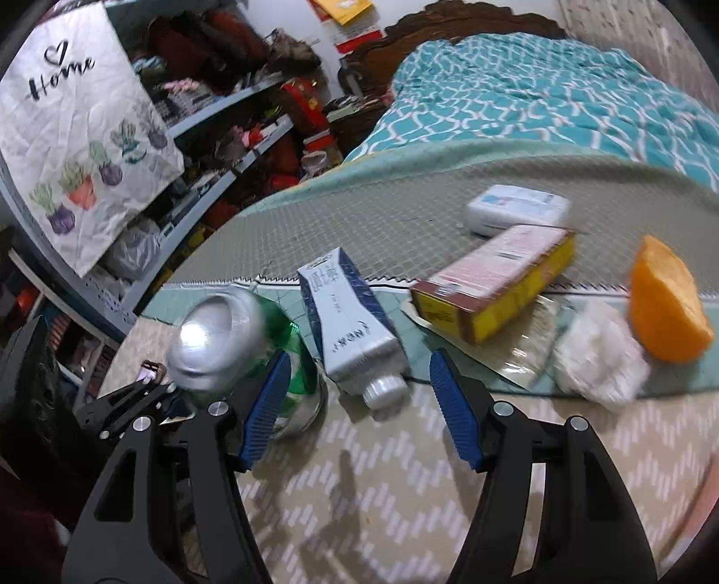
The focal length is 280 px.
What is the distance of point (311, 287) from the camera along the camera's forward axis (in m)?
0.210

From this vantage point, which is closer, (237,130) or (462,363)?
(462,363)

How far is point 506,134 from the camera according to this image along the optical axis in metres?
0.363

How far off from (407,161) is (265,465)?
1.443 ft

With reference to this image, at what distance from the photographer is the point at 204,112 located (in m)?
1.023

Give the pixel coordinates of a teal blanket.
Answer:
(562, 90)

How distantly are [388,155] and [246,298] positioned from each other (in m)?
0.394

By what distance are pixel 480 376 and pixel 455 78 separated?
1478 millimetres

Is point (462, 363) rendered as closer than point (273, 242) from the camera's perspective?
Yes

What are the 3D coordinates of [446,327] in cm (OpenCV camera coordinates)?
(4.9, 2.1, 15.2)

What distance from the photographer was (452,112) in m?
0.672

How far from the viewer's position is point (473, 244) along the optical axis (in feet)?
0.817

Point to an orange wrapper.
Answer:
(665, 306)

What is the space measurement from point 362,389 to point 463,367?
0.068m

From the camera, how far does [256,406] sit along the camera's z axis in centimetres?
7.9

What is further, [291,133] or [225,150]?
[291,133]

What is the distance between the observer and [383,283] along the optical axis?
0.258 meters

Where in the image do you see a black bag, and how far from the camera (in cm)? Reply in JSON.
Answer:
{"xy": [292, 55], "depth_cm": 138.0}

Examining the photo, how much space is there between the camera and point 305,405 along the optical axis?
167mm

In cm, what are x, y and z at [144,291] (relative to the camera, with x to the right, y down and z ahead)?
(-76.0, 0.5, 77.1)

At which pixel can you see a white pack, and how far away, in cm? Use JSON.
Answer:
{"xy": [517, 209], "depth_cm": 21.0}
